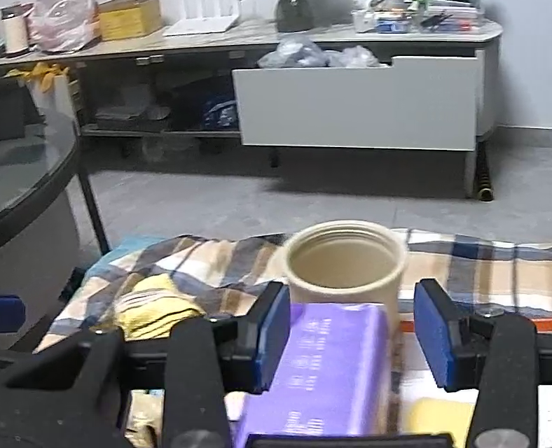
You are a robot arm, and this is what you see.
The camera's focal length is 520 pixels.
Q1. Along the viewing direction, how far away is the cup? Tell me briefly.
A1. I'd estimate 0.399 m.

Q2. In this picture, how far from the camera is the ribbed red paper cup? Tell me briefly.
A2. I can't answer that: there isn't a ribbed red paper cup in the photo.

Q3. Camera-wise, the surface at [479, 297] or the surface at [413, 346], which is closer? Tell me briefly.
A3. The surface at [413, 346], it seems.

